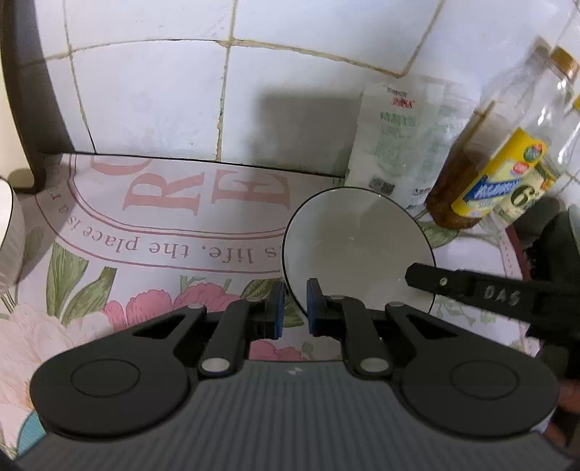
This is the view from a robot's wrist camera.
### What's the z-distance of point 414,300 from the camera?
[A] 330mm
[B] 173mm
B

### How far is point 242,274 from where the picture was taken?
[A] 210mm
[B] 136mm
A

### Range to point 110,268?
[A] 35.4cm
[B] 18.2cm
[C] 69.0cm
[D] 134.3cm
B

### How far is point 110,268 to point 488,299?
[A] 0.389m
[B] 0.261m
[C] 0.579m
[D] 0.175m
B

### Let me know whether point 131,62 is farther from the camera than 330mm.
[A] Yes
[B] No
B

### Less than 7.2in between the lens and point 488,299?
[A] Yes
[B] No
A

